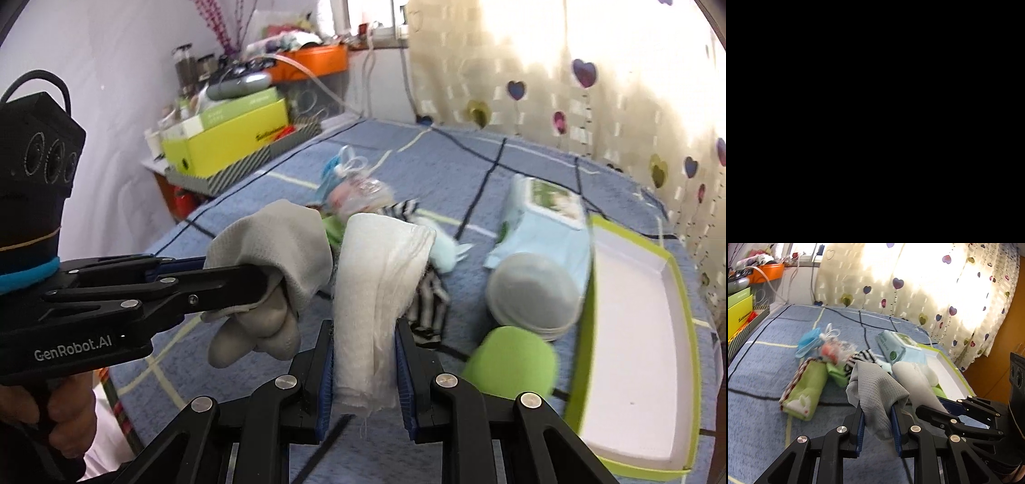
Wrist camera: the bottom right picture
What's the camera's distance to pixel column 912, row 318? 74.7 cm
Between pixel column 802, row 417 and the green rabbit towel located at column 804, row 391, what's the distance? 3.8 cm
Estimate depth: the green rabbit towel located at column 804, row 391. 16.8 cm
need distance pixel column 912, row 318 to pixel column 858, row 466 77.9 cm
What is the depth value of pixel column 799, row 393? 16.4 cm
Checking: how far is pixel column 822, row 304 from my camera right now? 58.1 cm
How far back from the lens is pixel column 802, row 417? 15.1 cm
